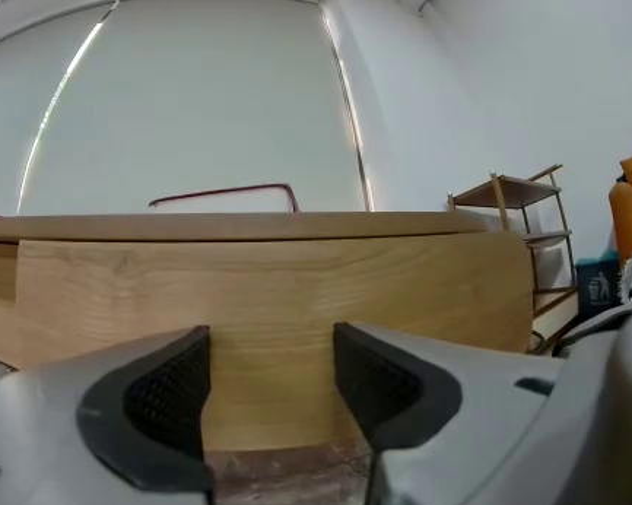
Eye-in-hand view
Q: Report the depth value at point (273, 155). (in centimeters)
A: 94.2 cm
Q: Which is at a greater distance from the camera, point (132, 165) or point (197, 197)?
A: point (132, 165)
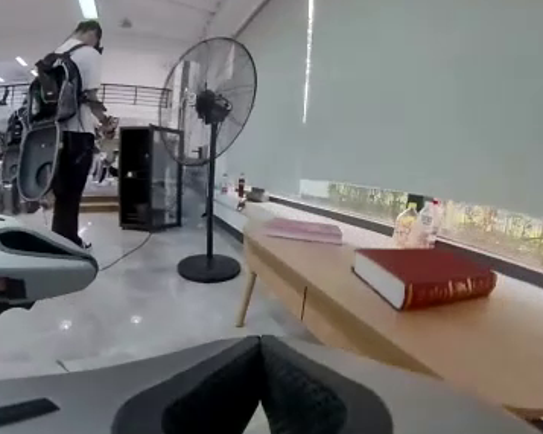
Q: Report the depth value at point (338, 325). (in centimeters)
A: 37.5 cm
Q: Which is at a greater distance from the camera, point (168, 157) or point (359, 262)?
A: point (168, 157)
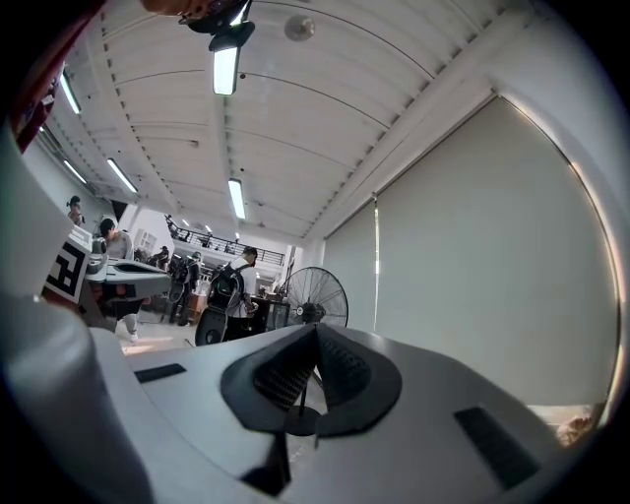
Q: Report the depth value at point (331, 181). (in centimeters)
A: 219.2 cm
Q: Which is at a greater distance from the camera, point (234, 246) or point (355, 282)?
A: point (234, 246)
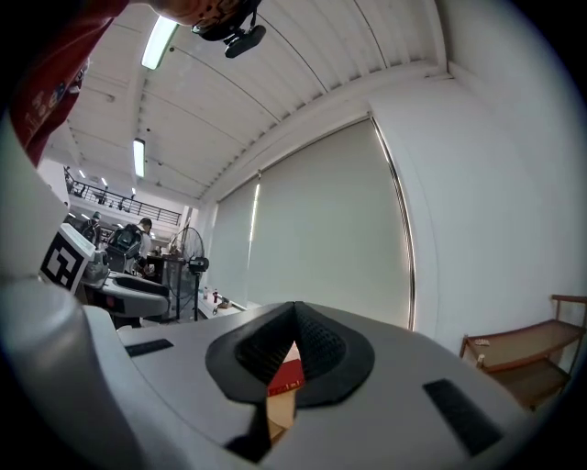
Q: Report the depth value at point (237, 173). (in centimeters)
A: 227.6 cm
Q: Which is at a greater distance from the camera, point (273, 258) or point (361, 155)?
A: point (273, 258)
